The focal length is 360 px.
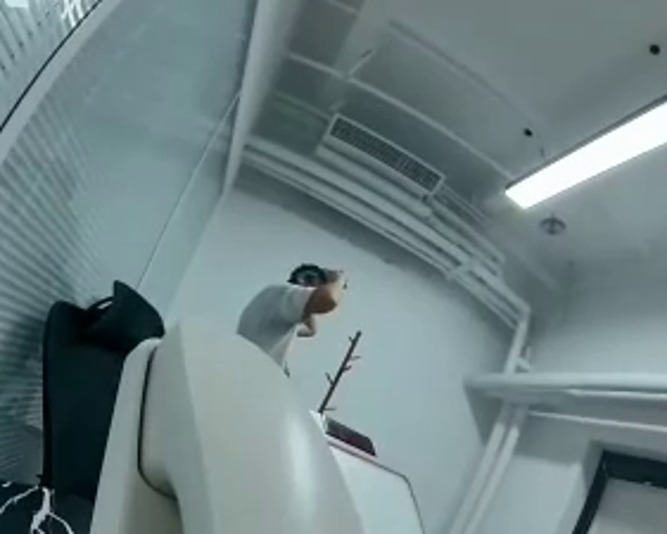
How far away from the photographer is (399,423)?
9.547 feet

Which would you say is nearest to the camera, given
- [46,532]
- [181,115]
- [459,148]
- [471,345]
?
[46,532]

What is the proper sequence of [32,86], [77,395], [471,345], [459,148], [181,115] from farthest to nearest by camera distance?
[471,345], [459,148], [181,115], [77,395], [32,86]

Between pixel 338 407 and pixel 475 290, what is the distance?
1.578 metres

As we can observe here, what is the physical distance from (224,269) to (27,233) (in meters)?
2.200

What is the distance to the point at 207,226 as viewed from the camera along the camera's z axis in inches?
108.32

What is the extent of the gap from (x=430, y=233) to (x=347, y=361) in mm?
1273

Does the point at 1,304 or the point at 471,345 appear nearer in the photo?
the point at 1,304

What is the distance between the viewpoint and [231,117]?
1.922 m

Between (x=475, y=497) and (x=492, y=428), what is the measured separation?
0.781m

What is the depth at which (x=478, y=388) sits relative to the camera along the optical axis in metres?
3.227

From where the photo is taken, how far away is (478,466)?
2998 mm

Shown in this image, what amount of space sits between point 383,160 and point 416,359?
1620 mm

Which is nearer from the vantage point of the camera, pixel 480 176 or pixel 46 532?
pixel 46 532

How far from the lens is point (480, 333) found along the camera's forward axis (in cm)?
355.2

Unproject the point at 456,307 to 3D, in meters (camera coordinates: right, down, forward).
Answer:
(1.157, 0.332, 3.517)

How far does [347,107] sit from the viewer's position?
2.907 metres

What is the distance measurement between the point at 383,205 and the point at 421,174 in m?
0.368

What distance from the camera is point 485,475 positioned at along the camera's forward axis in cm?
275.7

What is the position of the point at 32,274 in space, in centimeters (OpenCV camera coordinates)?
(-57.6, -3.1, 55.9)

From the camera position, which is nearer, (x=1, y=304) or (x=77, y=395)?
(x=1, y=304)

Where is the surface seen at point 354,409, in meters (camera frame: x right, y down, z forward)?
(0.215, 1.109, 2.786)

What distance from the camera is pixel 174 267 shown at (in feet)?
6.514
